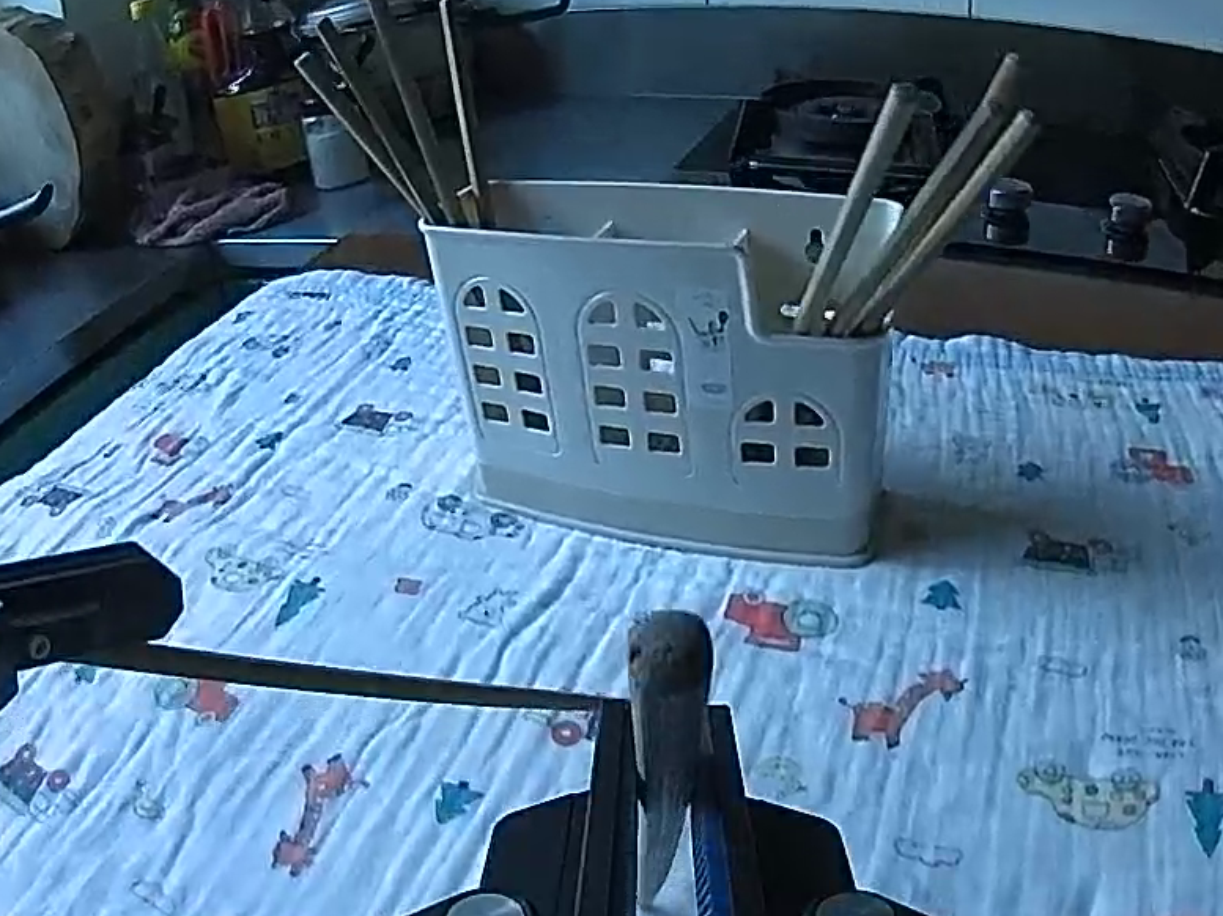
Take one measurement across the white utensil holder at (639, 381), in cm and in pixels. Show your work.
Physical size ~ 15.6 cm
Opposite edges: (642, 538), (662, 185)
Size in pixels = sqrt((662 - 642)**2 + (538 - 185)**2) = 354 px
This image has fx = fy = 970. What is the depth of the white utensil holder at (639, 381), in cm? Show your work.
Depth = focal length * physical size / size in pixels = 970 * 15.6 / 354 = 42.7 cm
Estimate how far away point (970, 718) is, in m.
0.331
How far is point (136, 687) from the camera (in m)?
0.372
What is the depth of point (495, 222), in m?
0.434
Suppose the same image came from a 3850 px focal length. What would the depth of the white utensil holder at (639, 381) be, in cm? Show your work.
Depth = focal length * physical size / size in pixels = 3850 * 15.6 / 354 = 169.7 cm
